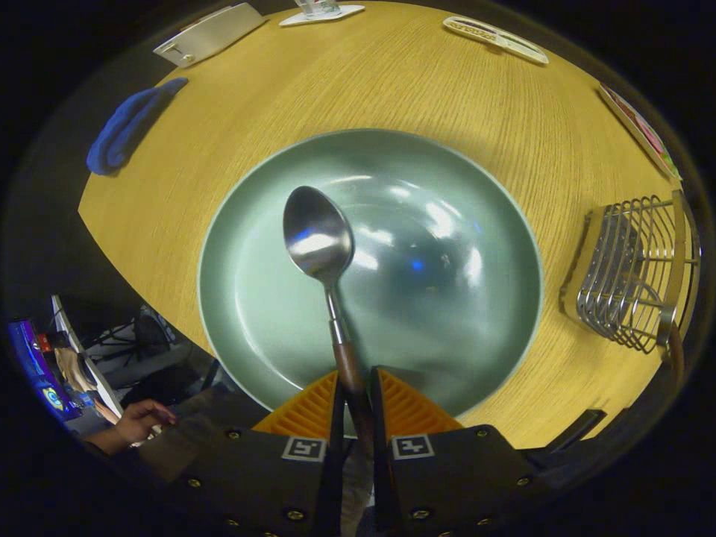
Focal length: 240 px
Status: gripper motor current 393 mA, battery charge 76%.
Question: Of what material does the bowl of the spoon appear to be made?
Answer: It appears to be made of shiny metal.

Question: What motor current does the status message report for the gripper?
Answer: The reported gripper motor current is 393 mA.

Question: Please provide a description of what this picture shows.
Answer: A fisheye view shows a gripper with orange fingers holding a spoon over a pale green dish on a wooden-looking table, with a blue cloth, a wire rack and other items around the edges.

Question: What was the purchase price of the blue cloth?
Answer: The price of the blue cloth cannot be determined from the photo.

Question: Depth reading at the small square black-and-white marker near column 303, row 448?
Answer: ~5.9 centimetres

